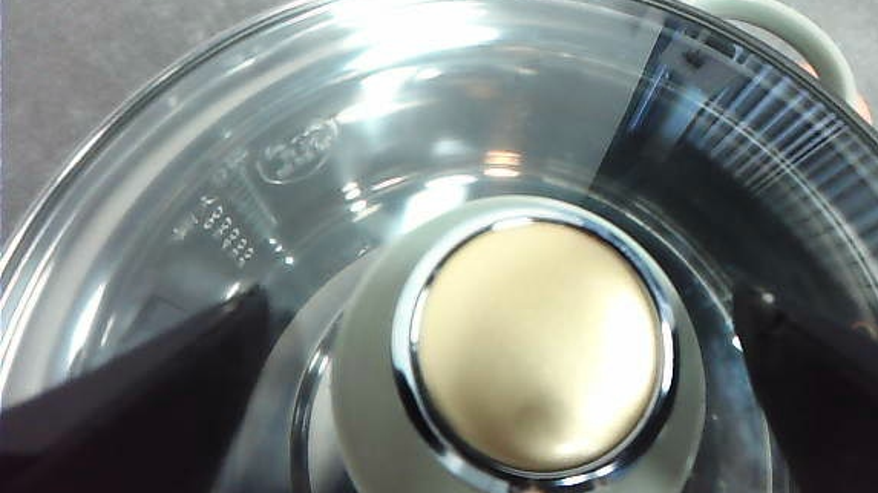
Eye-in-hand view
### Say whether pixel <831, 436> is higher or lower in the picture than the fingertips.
Lower.

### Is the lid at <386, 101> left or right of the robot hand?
Left.

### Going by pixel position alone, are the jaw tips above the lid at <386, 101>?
No.

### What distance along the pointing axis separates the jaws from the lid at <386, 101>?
9.7 centimeters.

